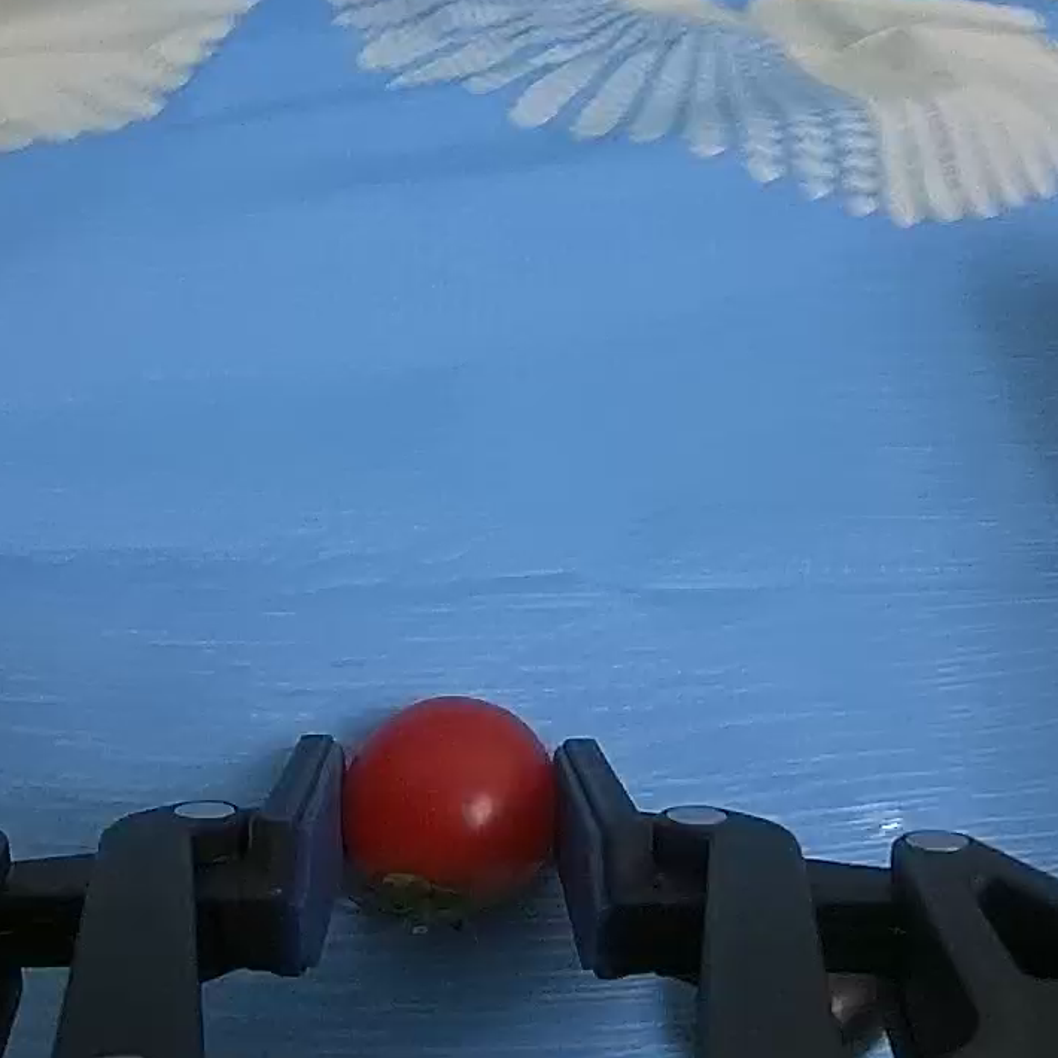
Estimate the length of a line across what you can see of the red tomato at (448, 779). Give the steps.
True size ~ 3.1 cm
Edge pixels: (448, 698), (448, 915)
Size in pixels = 915 - 698 = 217 px
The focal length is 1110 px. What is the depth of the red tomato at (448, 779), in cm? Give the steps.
Depth = focal length * true size / size in pixels = 1110 * 3.1 / 217 = 15.9 cm
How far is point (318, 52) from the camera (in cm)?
31.5
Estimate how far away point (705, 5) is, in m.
0.34
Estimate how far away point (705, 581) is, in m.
0.20
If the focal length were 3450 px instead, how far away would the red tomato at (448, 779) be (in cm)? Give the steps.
Depth = focal length * true size / size in pixels = 3450 * 3.1 / 217 = 49.3 cm
